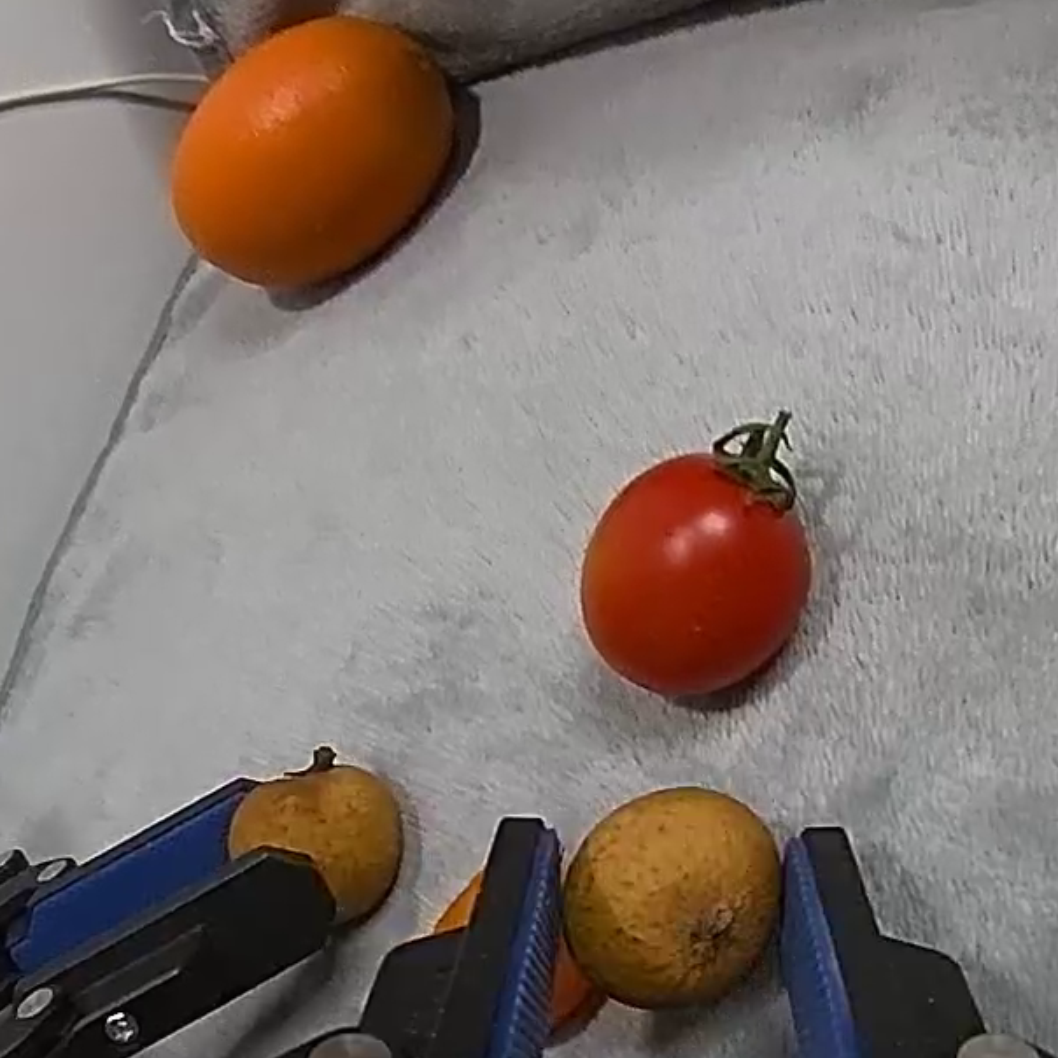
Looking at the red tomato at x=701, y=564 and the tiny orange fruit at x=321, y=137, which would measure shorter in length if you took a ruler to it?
The red tomato

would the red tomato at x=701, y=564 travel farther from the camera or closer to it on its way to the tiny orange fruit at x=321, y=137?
Farther

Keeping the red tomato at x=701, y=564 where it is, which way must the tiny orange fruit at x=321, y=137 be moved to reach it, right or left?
Right

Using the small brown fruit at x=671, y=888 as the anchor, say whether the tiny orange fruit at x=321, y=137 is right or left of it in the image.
Left

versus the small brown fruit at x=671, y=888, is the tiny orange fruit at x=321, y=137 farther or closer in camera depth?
Farther

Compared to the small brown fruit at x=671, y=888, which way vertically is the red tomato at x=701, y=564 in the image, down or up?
Up

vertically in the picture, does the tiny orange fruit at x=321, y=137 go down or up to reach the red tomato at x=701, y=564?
Down

